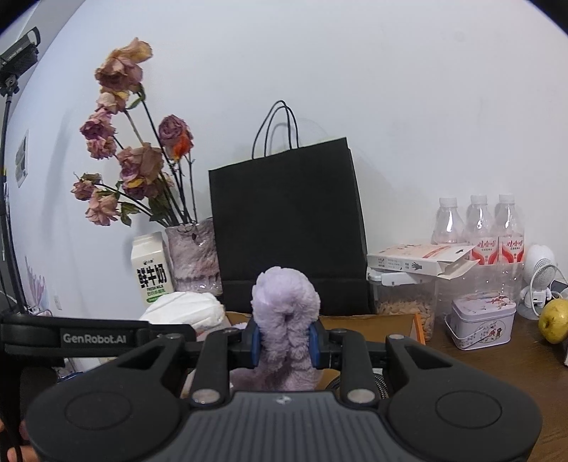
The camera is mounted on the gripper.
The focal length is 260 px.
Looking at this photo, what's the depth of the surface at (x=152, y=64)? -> About 545 millimetres.
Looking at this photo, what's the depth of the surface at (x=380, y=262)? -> About 385 millimetres.
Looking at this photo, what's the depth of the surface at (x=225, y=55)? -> About 474 millimetres.
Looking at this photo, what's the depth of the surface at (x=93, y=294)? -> About 875 millimetres.
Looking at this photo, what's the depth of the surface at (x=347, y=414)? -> About 49 millimetres.
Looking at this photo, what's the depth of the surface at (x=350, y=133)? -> About 437 millimetres.
